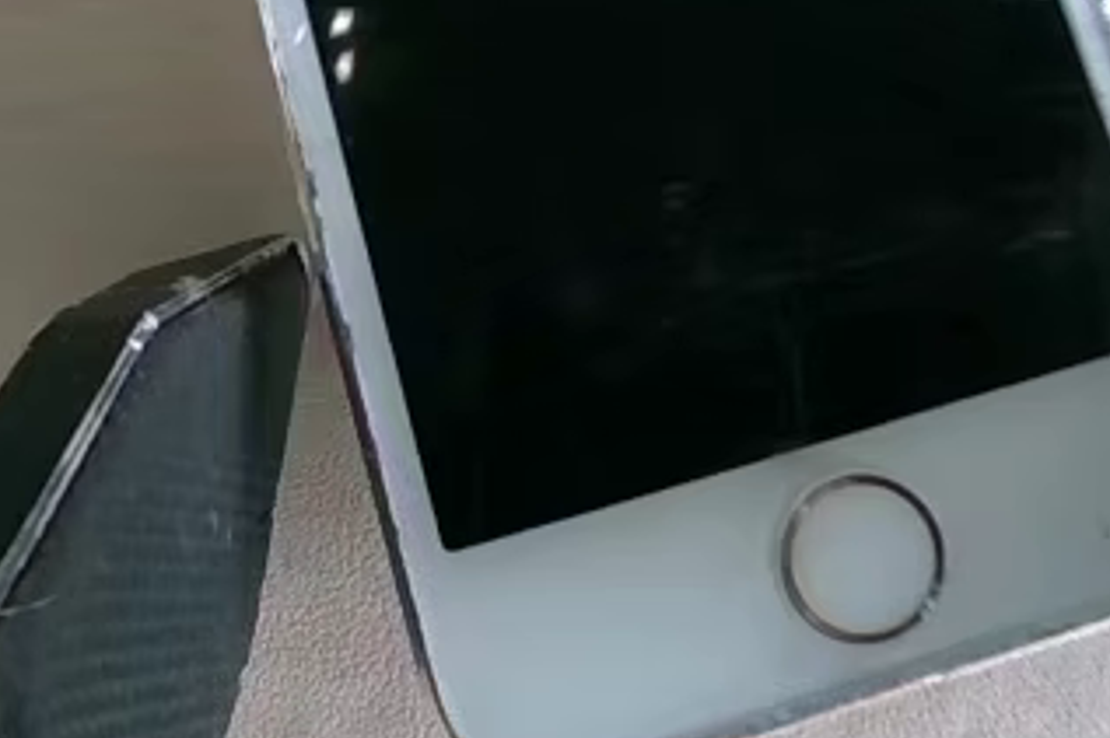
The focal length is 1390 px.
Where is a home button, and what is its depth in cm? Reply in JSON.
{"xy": [859, 543], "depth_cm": 8.7}
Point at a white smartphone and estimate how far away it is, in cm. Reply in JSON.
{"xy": [789, 365], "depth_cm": 8.9}
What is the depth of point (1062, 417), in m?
0.089
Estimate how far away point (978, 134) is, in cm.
9.4
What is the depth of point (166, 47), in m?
0.105
